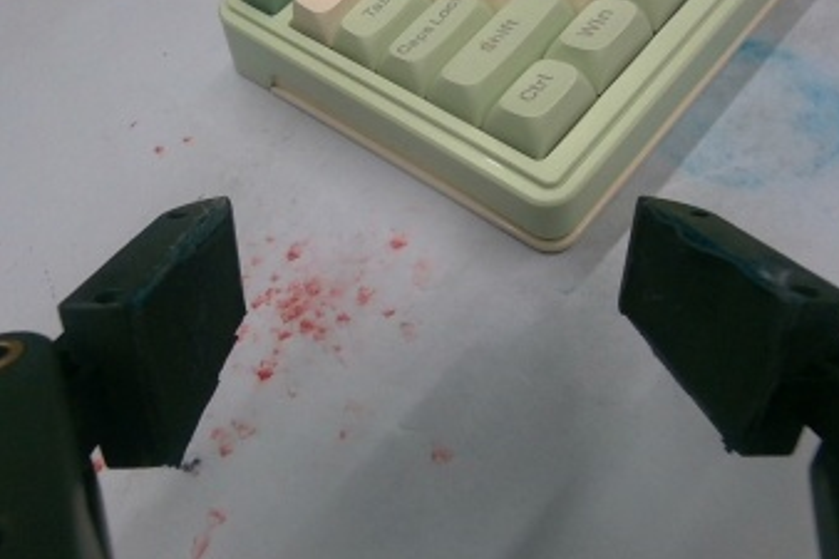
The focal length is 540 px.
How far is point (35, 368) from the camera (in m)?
0.067
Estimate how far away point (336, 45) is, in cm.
15.7
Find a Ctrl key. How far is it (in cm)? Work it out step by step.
Location: (537, 90)
Opposite edges: (507, 143), (575, 68)
Size in the image = √((575 - 507)² + (143 - 68)²) = 101 px
Actual size ≈ 2.3 cm
Depth = focal length · actual size / size in the image = 540 · 2.3 / 101 = 12.3 cm
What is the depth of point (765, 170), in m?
0.131
